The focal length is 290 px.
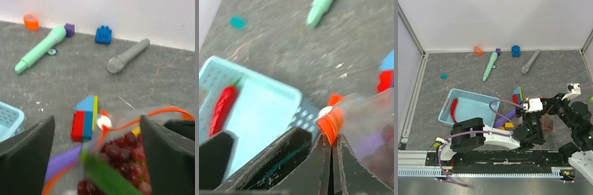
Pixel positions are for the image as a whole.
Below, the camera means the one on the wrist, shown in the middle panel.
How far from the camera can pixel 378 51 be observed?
453 millimetres

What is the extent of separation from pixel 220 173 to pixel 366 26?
1.222ft

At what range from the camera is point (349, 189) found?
0.254 feet

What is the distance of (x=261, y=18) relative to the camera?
2.349 feet

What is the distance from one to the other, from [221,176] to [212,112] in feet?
1.47

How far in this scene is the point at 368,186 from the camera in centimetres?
8.0

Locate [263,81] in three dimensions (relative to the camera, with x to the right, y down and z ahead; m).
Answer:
(-0.052, -0.026, 0.493)

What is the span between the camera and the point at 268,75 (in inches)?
24.00

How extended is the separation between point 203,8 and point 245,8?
218 millimetres

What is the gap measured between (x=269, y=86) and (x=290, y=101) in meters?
0.05

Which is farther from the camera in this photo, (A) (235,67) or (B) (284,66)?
(B) (284,66)

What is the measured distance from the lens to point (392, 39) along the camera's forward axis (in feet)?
1.45

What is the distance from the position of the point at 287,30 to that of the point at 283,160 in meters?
0.51

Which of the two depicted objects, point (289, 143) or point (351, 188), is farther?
point (289, 143)

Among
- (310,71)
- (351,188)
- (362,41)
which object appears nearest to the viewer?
(351,188)

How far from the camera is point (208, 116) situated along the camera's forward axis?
63.7 cm

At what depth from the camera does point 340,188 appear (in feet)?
0.26

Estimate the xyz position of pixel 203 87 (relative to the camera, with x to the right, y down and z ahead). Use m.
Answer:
(-0.183, -0.019, 0.614)

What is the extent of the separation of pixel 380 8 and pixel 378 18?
0.02 m

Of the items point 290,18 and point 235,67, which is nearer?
point 235,67

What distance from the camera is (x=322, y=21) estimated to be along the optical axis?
0.57 m

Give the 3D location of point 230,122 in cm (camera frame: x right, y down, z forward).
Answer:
(-13.2, 5.3, 62.1)

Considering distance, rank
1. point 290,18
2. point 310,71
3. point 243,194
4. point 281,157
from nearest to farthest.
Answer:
point 243,194 → point 281,157 → point 310,71 → point 290,18
